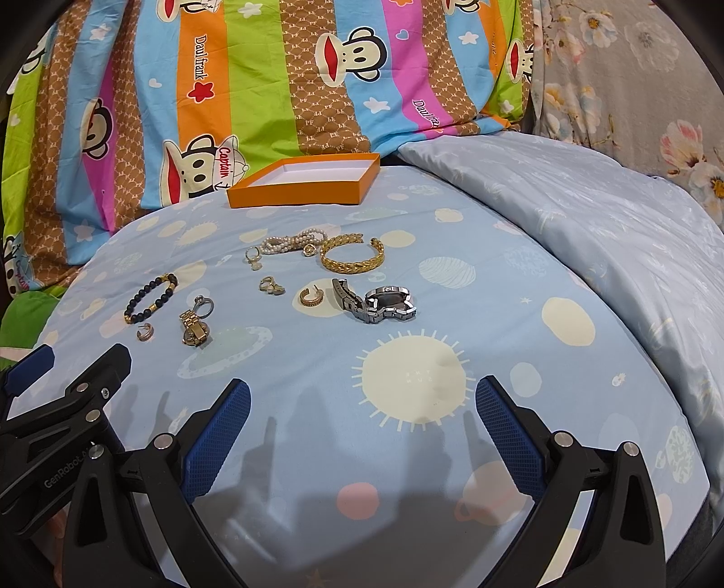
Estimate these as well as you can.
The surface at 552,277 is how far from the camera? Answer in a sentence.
From where the picture was taken, the surface at 552,277 is about 8.7 inches away.
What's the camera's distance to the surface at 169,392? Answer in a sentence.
Relative to the camera, the surface at 169,392 sits at a depth of 5.9 inches.
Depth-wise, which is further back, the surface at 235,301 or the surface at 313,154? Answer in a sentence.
Between the surface at 235,301 and the surface at 313,154, the more distant from the lens is the surface at 313,154.
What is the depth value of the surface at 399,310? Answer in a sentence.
In this image, the depth of the surface at 399,310 is roughly 7.4 inches.
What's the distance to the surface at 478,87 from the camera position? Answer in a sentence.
In camera coordinates, the surface at 478,87 has a depth of 24.1 inches.
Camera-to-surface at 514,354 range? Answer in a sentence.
From the lens, the surface at 514,354 is about 6.4 inches away.
